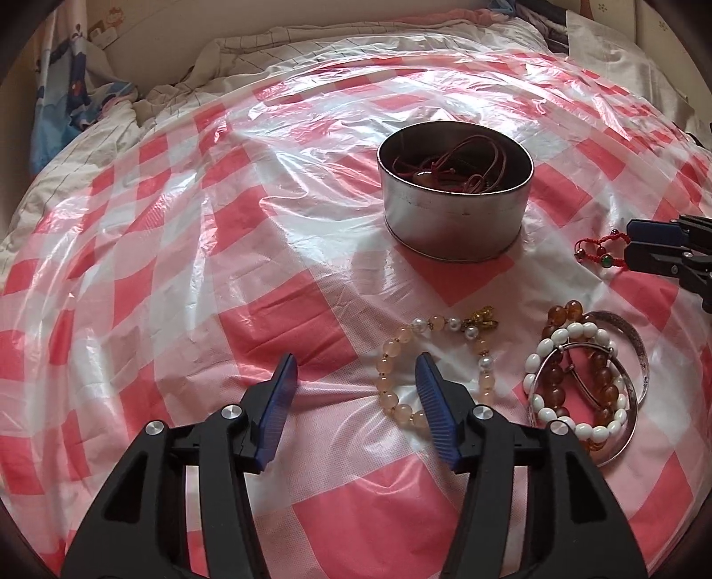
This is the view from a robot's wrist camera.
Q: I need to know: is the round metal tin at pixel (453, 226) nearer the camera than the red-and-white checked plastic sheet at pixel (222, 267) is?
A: Yep.
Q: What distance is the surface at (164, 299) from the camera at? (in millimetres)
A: Approx. 152 millimeters.
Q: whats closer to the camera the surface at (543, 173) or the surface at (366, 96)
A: The surface at (543, 173).
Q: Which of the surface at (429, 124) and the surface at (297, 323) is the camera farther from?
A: The surface at (429, 124).
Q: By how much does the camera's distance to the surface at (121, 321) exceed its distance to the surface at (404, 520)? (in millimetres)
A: Approx. 77 millimeters.
